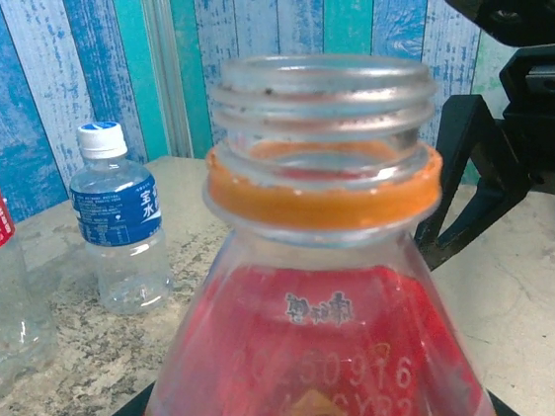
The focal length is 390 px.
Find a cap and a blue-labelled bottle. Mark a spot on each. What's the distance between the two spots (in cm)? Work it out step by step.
Cap: at (102, 138), depth ≈ 28.0 cm
Blue-labelled bottle: at (115, 192), depth ≈ 28.8 cm
Offset across the image ≈ 3.9 cm
Depth offset = 28.8 - 28.0 = 0.8 cm
Total distance = sqrt(offset across the image^2 + depth offset^2) = sqrt(3.9^2 + 0.8^2) = 4.0 cm
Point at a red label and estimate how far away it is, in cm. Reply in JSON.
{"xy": [3, 222], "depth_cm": 23.7}
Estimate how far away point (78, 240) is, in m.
0.463
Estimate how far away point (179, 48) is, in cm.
73.2
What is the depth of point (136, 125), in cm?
71.2
